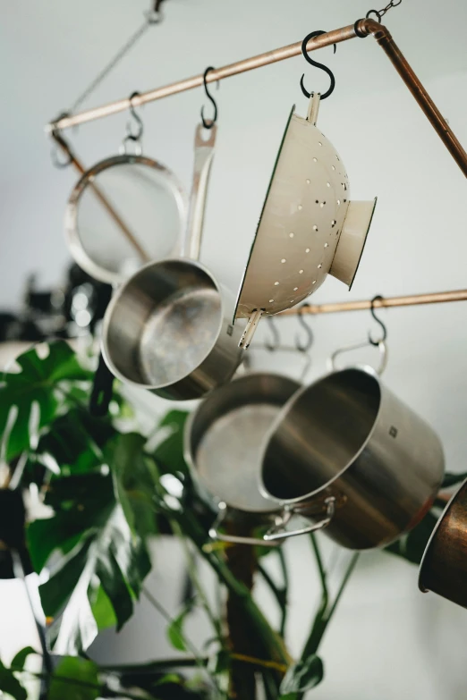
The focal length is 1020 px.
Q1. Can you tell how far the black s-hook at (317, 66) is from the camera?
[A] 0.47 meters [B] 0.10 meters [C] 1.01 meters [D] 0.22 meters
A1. [C]

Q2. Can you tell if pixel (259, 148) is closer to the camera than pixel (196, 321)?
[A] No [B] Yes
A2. [A]

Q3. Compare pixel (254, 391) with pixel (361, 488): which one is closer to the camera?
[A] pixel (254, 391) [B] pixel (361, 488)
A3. [B]

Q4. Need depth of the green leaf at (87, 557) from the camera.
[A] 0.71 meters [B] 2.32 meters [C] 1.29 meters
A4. [C]

